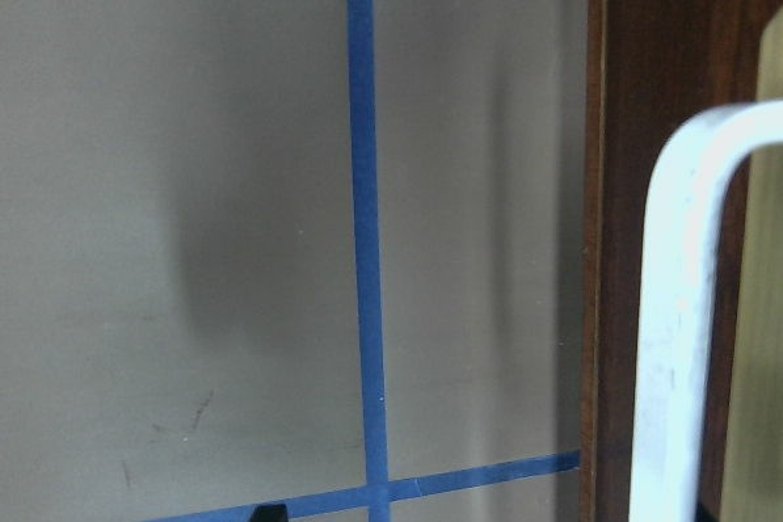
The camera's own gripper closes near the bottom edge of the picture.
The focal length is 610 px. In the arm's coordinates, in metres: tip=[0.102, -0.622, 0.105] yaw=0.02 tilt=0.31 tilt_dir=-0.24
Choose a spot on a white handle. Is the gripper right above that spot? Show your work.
White handle: at (669, 374)
Going straight down, the gripper lands at: (377, 382)
Error right in the image ≈ 0.033 m
Error up in the image ≈ 0.045 m
Image right, in the arm's axes = (cos(yaw), sin(yaw)) = (cos(0.02), sin(0.02)) = (1.000, 0.020)
Image up, in the arm's axes = (-sin(yaw), cos(yaw)) = (-0.020, 1.000)
Move = error right × image right + error up × image up = 0.033 × (1.000, 0.020) + 0.045 × (-0.020, 1.000) = (0.032, 0.046) m
Target = tip + move = (0.102, -0.622) + (0.032, 0.046) = (0.134, -0.576) m
Length of the move = √(0.032² + 0.046²) = 0.056 m
Lined up (within 0.02 m)? 0.056 ≥ 0.02, so no
